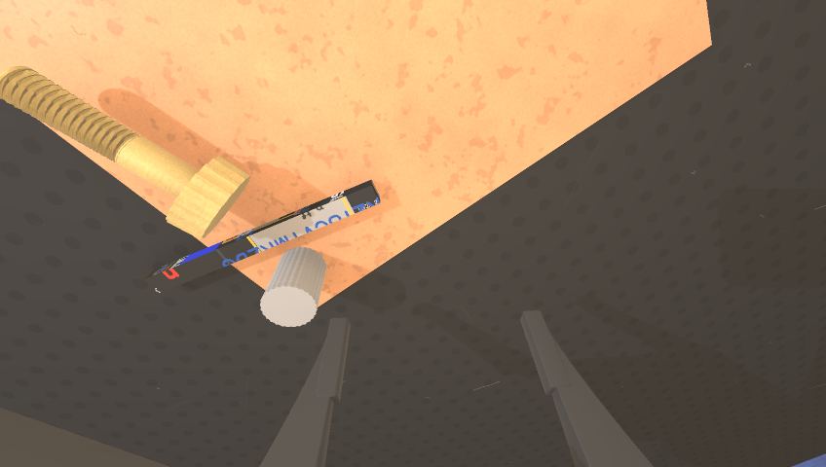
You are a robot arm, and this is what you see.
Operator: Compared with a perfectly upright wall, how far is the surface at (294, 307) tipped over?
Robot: Approx. 90 degrees.
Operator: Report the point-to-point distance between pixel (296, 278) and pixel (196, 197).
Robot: Approx. 4.4 cm.
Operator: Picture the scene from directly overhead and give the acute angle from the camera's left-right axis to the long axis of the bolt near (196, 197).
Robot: Approx. 42 degrees.
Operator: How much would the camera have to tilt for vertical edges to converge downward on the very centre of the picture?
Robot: Approx. 30 degrees.
